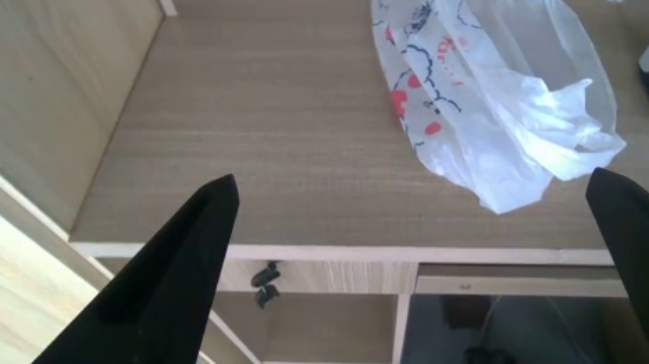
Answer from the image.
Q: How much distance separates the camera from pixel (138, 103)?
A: 516 mm
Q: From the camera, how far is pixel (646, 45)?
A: 519 mm
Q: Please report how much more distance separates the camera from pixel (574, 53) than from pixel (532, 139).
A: 152 mm
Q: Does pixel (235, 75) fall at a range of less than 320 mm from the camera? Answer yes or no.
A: no
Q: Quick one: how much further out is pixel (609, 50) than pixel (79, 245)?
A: 93 mm
